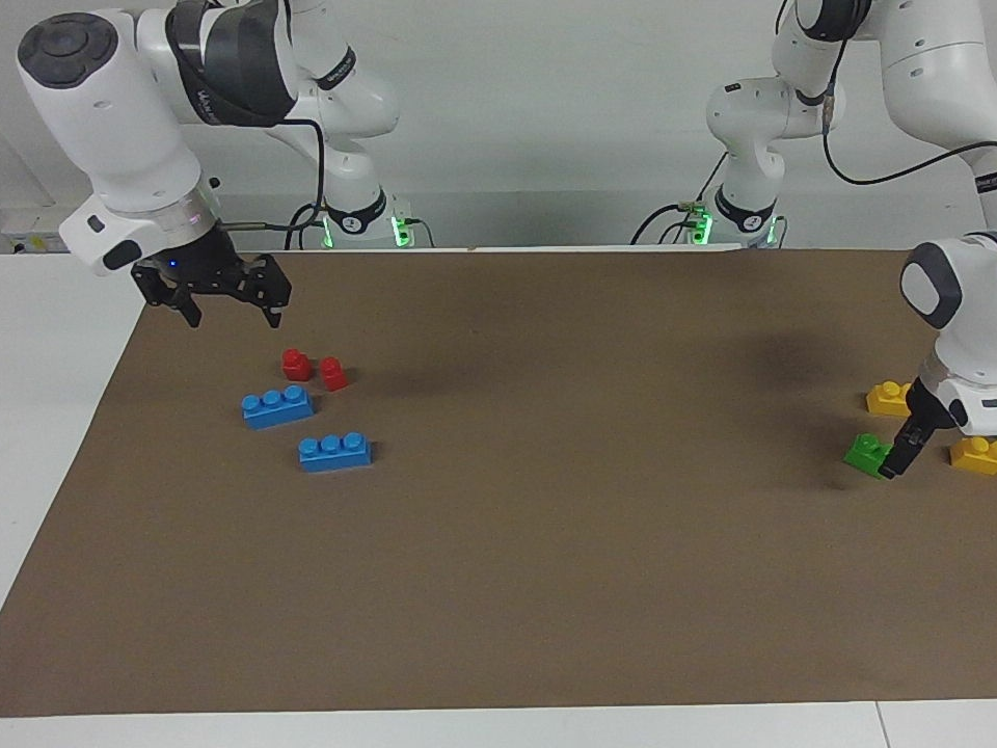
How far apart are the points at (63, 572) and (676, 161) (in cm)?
166.6
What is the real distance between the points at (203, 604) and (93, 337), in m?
0.56
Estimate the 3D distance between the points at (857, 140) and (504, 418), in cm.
143.0
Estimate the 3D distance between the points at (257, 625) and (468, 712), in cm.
30.1
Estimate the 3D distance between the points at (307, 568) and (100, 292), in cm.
70.3
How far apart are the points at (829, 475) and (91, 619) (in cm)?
104.3
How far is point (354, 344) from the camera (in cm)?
110.5
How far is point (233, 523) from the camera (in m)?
0.91
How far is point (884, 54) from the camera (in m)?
0.77
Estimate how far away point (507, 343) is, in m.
1.11
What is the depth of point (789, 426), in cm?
101.9
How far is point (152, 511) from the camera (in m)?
0.92
